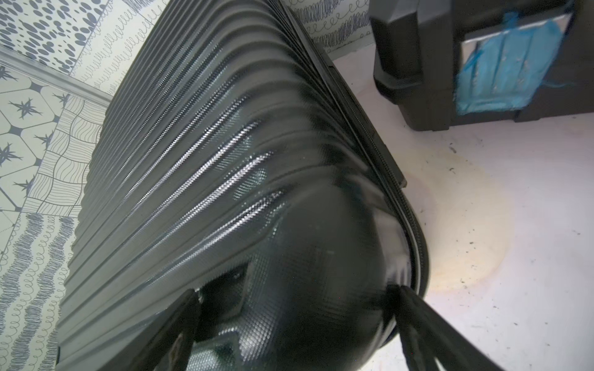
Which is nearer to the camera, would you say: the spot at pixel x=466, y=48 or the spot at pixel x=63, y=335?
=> the spot at pixel x=466, y=48
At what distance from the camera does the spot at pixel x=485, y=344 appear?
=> 0.190 m
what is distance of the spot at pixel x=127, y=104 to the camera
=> 0.271 m
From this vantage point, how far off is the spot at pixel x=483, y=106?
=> 0.161 m
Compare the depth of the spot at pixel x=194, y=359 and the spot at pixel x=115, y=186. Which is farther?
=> the spot at pixel x=115, y=186
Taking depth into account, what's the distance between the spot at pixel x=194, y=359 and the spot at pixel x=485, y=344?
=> 0.251 m
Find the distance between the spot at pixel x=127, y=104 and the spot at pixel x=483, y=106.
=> 0.383 m
